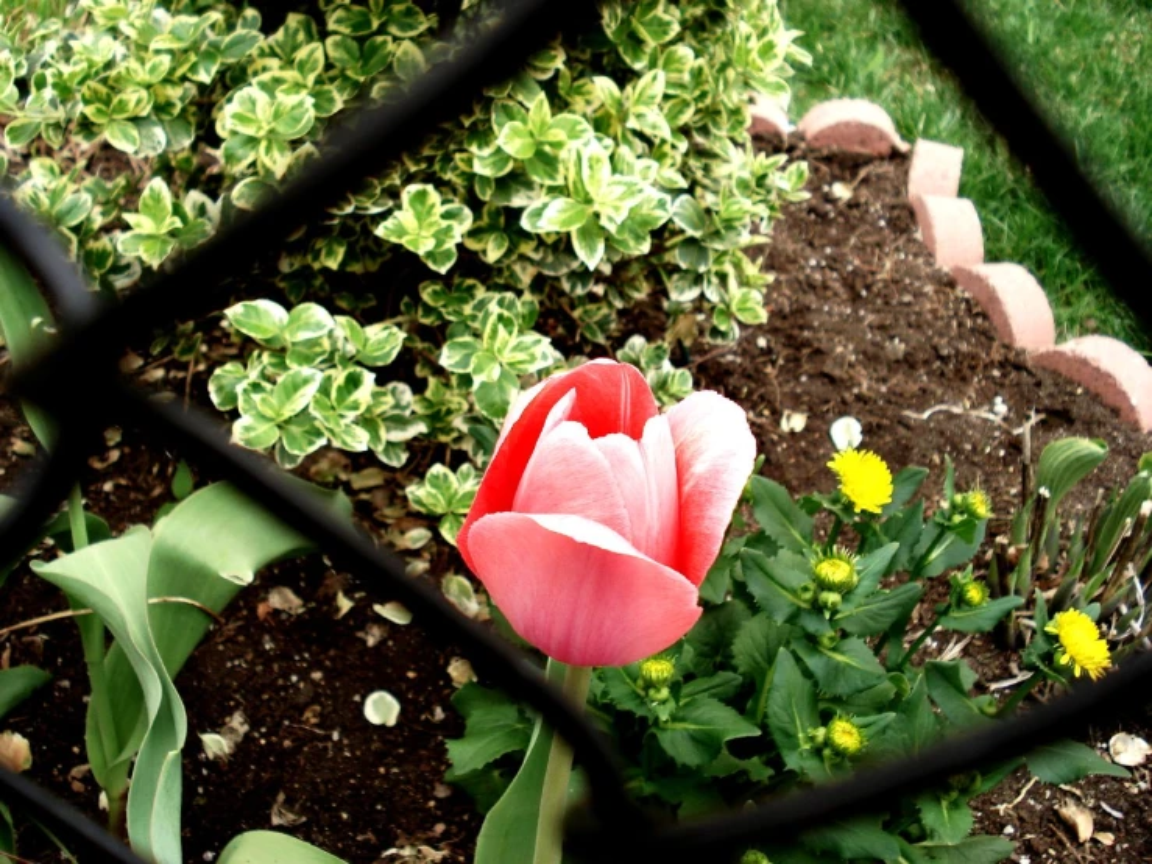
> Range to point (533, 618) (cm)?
42.9
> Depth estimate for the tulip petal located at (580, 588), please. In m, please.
0.418
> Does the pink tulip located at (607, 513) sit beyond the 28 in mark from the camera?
nope
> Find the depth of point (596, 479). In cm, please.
42.2
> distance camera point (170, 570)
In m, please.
0.607
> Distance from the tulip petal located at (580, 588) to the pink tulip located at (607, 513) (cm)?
1.8
